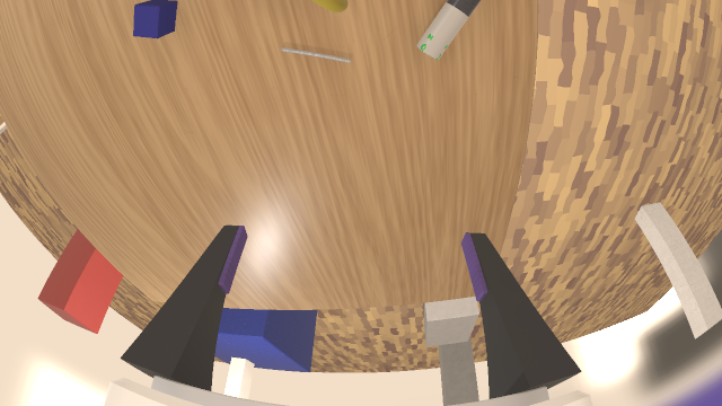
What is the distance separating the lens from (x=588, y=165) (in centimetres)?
117.2

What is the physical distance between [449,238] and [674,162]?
2.111 meters

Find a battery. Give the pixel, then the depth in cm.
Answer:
(446, 26), 17.9 cm

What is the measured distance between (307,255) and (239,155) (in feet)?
0.603

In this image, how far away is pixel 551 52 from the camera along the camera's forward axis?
32.60 inches

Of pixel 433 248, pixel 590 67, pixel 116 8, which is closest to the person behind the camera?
pixel 116 8

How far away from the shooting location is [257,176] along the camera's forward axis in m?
0.310

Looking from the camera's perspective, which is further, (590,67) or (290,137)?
(590,67)

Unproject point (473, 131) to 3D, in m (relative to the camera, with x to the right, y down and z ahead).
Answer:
(0.111, -0.071, 0.263)

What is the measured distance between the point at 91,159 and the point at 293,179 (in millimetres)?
325

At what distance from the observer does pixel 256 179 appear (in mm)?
313

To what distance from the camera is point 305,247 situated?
1.301ft

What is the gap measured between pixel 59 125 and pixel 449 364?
268.1cm

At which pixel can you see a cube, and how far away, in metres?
[155,18], 0.157 metres

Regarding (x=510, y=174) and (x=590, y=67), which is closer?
(x=510, y=174)

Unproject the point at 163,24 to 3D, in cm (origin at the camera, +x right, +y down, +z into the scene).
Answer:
(-16.6, -15.0, 16.8)

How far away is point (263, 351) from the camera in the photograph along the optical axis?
3.688 ft

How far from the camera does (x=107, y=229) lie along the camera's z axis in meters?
0.400

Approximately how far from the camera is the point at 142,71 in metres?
0.214
